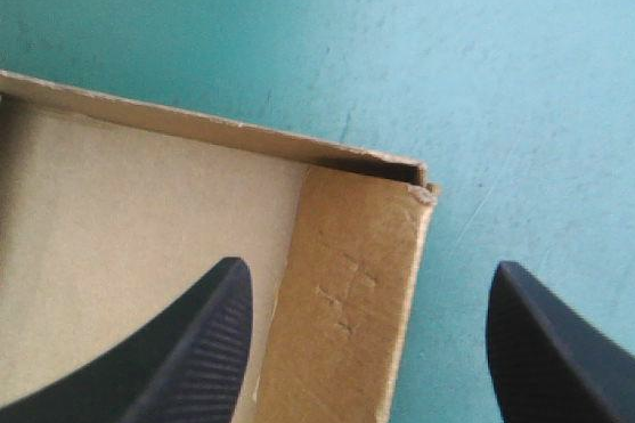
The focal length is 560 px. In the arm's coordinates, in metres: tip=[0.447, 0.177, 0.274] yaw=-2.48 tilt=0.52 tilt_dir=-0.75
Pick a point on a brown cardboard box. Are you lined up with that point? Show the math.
Brown cardboard box: at (128, 195)
Going straight down, the gripper lands at: (384, 274)
Error right in the image ≈ -0.139 m
Error up in the image ≈ 0.031 m
Image right, in the arm's axes = (cos(yaw), sin(yaw)) = (cos(-2.48), sin(-2.48)) = (-0.789, -0.614)
Image up, in the arm's axes = (-sin(yaw), cos(yaw)) = (0.614, -0.789)
Move = error right × image right + error up × image up = -0.139 × (-0.789, -0.614) + 0.031 × (0.614, -0.789) = (0.129, 0.061) m
Goal = tip + move = (0.447, 0.177) + (0.129, 0.061) = (0.576, 0.238) m
Length of the move = √(0.129² + 0.061²) = 0.143 m
Lined up (within 0.02 m)? 0.143 ≥ 0.02, so no
